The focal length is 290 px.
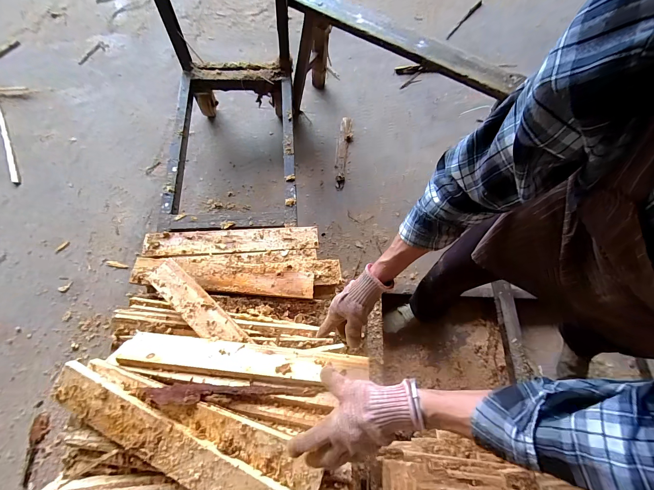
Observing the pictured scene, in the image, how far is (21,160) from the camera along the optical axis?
3.923 ft

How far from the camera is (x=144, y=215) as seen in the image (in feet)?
3.652

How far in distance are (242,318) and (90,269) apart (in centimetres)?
70.7

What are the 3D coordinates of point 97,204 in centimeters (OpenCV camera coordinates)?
(-91.0, -16.1, 113.5)

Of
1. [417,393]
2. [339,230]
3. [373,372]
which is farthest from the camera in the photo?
[339,230]

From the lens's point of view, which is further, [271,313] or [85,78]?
[85,78]

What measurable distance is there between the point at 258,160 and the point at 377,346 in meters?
0.904

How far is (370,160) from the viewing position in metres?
1.304

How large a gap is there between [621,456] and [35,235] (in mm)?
1575

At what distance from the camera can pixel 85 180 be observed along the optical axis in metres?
1.181

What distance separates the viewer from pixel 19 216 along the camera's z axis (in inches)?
43.11

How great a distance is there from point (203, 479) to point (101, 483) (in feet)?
0.685

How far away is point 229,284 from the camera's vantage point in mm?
760

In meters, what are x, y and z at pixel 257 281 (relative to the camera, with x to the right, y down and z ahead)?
(-0.188, 0.098, 0.771)

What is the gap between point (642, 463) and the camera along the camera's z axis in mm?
213

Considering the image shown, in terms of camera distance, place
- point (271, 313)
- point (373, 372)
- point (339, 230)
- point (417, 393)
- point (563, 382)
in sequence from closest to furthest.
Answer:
1. point (563, 382)
2. point (417, 393)
3. point (271, 313)
4. point (373, 372)
5. point (339, 230)

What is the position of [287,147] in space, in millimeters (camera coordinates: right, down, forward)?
(-145, -360, 1052)

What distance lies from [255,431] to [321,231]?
753mm

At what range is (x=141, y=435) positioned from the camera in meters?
0.497

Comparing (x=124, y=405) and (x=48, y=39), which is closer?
(x=124, y=405)

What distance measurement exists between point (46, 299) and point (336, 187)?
1.123 meters

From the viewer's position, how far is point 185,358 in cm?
56.9
